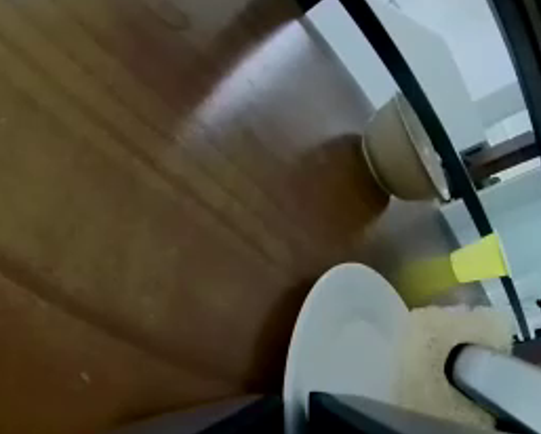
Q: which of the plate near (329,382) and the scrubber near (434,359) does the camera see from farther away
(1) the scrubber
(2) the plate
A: 1
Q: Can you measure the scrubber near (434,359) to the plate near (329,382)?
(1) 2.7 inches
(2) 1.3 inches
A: 1
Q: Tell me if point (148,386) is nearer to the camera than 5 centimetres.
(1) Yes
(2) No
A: 2
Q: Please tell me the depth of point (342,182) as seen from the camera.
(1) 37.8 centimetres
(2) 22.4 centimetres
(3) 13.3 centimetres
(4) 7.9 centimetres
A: 2
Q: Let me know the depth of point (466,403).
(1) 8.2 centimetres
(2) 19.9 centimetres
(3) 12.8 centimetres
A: 3
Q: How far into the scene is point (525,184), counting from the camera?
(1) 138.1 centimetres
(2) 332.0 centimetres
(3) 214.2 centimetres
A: 2
